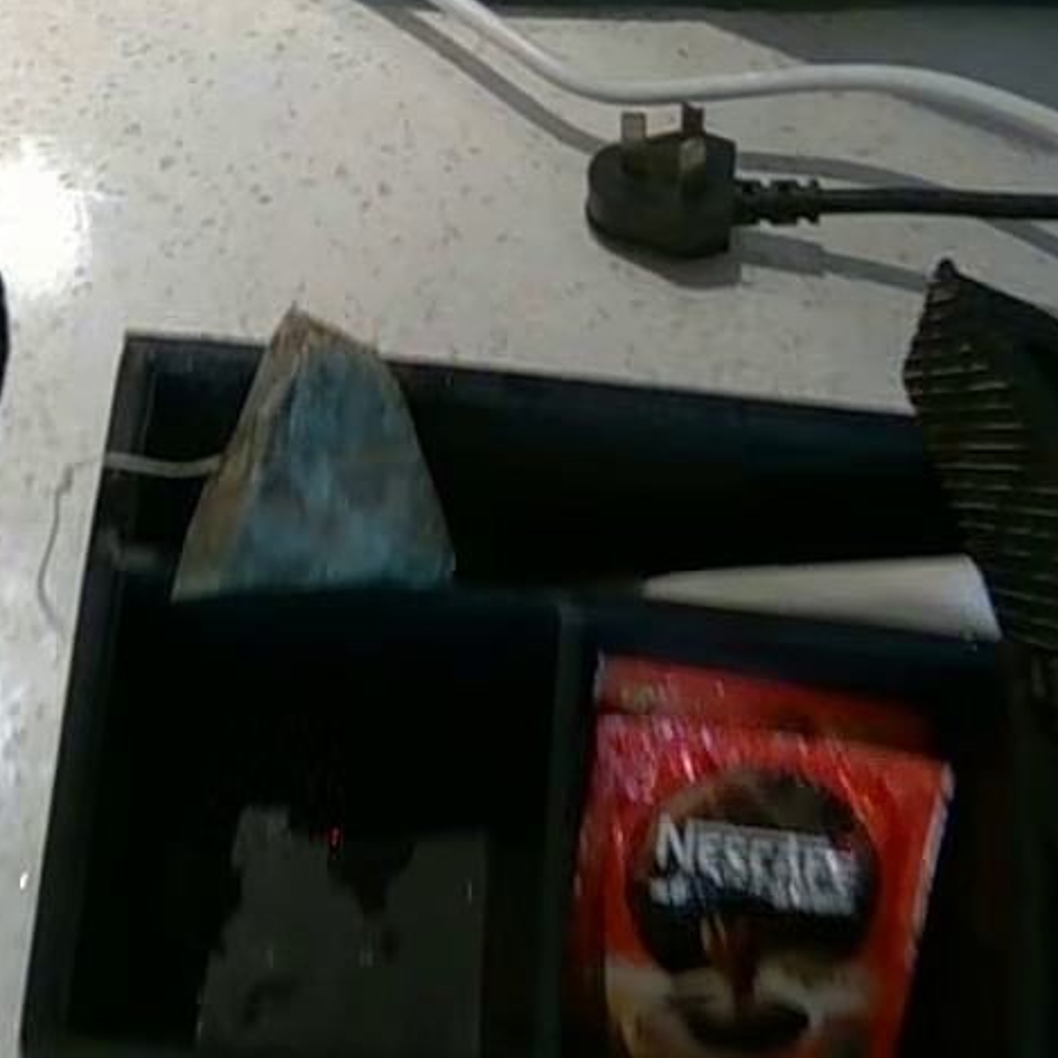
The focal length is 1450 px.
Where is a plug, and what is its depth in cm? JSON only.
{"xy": [662, 177], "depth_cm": 37.9}
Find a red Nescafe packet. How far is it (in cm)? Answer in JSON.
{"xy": [761, 842], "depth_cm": 26.1}
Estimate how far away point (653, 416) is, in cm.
25.9
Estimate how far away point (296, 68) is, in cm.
41.3
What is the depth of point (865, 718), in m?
0.264
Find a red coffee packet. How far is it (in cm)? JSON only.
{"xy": [641, 684], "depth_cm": 26.3}
